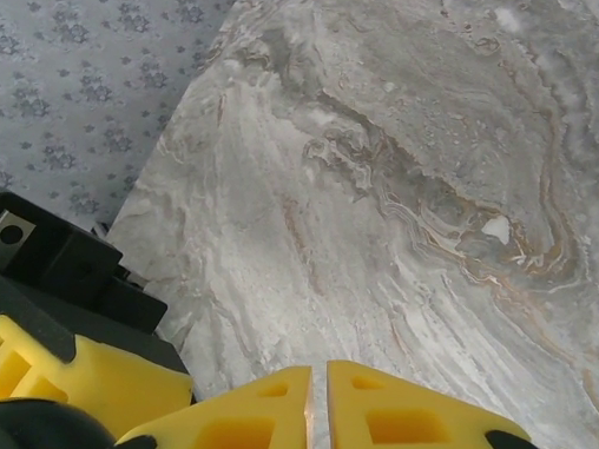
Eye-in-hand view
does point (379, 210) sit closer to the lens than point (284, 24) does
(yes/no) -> yes
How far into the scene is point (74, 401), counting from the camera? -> 96 mm or so.
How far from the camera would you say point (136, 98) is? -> It's 714 mm away.
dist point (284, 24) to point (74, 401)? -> Roughly 559 mm.
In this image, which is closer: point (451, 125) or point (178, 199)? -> Point (451, 125) is closest.
